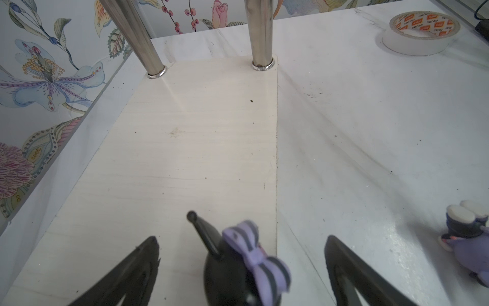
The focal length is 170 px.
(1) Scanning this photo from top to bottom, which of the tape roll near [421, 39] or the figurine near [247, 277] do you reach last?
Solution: The figurine
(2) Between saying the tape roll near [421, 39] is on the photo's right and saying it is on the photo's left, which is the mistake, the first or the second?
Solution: The second
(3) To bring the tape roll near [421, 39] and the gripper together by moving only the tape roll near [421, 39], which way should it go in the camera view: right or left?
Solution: Left
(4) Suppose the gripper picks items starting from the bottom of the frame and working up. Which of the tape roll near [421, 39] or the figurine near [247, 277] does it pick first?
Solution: The figurine
